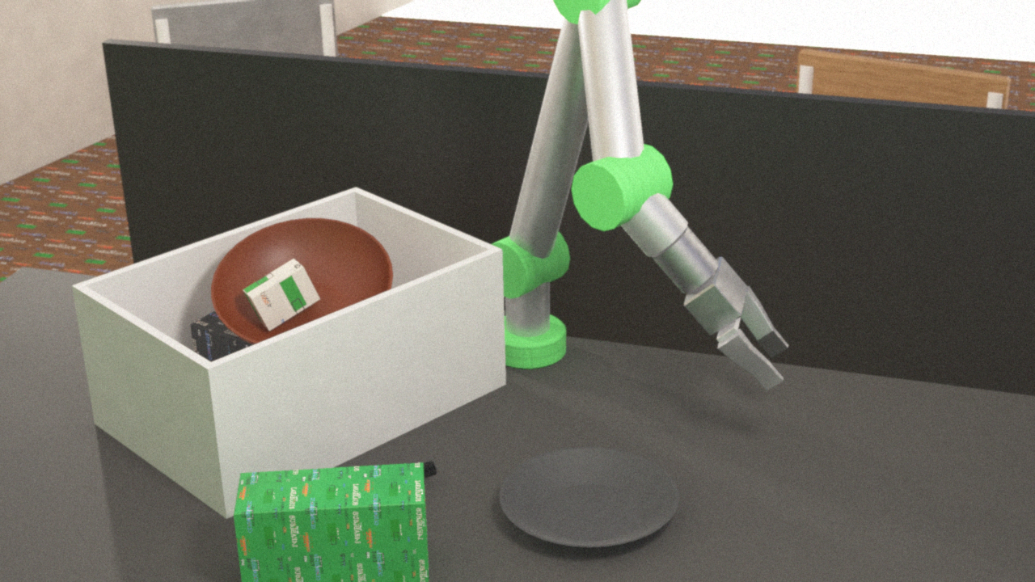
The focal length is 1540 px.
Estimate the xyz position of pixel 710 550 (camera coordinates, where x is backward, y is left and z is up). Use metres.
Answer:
(-1.465, -0.184, -0.247)

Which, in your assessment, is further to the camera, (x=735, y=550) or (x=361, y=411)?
(x=361, y=411)

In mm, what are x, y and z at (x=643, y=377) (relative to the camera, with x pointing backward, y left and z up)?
(-1770, -145, -99)

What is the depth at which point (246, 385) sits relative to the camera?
149.3cm

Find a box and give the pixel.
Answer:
[333, 525]

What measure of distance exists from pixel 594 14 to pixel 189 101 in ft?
2.900

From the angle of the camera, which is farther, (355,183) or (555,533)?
(355,183)

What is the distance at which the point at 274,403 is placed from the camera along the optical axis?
152.6 centimetres

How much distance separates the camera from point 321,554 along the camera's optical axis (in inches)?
55.05

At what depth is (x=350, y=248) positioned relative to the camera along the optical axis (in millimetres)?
1717

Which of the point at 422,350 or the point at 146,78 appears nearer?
the point at 422,350

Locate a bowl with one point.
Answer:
[323, 255]

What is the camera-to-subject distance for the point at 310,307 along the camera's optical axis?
1688 millimetres

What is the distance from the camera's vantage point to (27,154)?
16.107 ft

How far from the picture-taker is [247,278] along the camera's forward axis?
1.700m

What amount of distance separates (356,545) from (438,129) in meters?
0.849

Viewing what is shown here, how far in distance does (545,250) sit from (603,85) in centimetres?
28.4

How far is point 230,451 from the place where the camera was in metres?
1.505

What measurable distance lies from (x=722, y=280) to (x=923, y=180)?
1.750 ft
